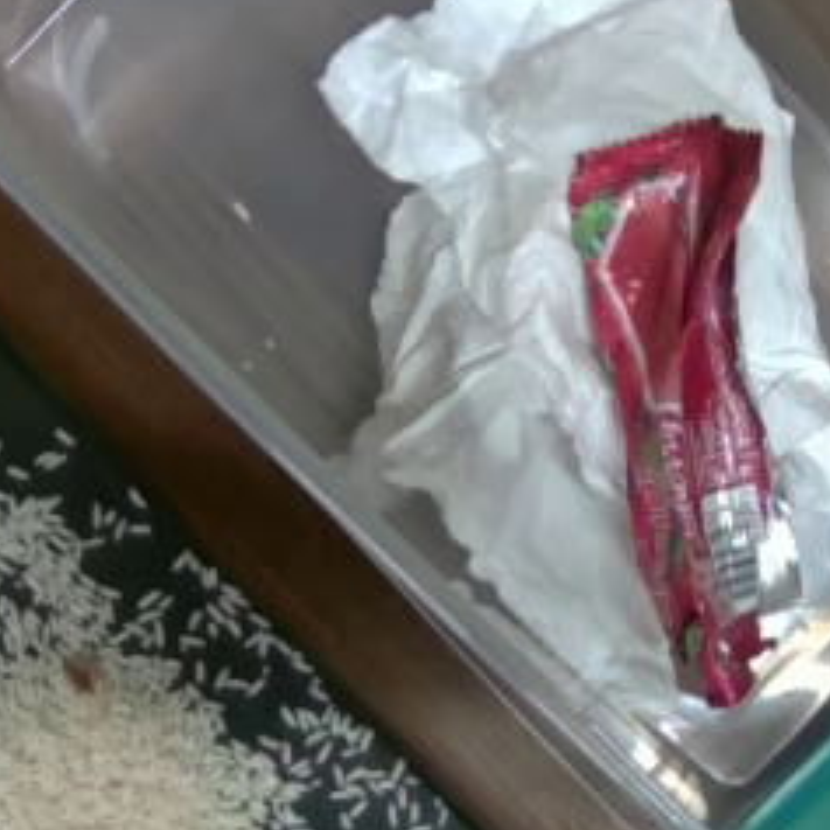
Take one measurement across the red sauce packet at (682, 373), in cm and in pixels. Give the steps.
True size ~ 13.7 cm
Edge pixels: (663, 131), (708, 703)
Size in the image = sqrt((708 - 663)**2 + (703 - 131)**2) = 574 px
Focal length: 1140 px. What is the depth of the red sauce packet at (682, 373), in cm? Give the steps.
Distance from the camera = focal length * true size / size in the image = 1140 * 13.7 / 574 = 27.2 cm
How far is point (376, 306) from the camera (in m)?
0.308
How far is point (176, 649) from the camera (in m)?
0.315
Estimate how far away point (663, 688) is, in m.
0.288
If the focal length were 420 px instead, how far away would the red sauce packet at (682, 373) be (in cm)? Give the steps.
Distance from the camera = focal length * true size / size in the image = 420 * 13.7 / 574 = 10.0 cm
